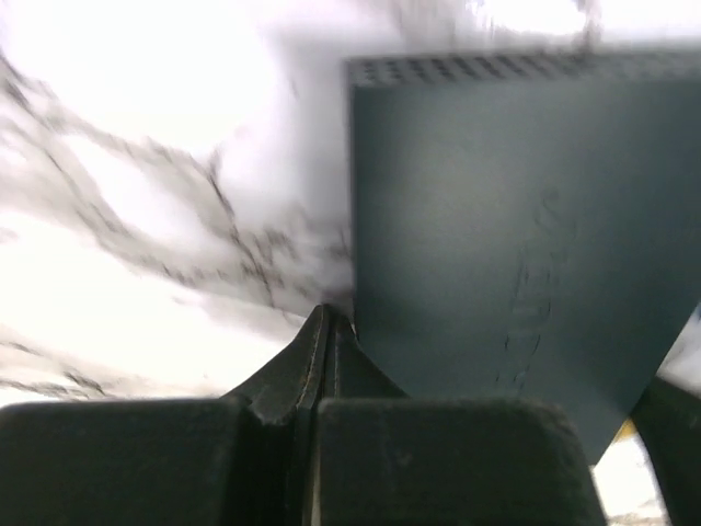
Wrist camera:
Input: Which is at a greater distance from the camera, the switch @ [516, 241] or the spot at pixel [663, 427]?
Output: the spot at pixel [663, 427]
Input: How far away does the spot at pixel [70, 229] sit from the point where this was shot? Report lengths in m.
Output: 0.125 metres
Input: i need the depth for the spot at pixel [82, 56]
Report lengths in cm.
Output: 9.7 centimetres
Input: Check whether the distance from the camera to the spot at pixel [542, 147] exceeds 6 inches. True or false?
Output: false
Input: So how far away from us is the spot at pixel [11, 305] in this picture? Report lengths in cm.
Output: 14.1 centimetres
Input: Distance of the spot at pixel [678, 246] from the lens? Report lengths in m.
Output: 0.109 metres
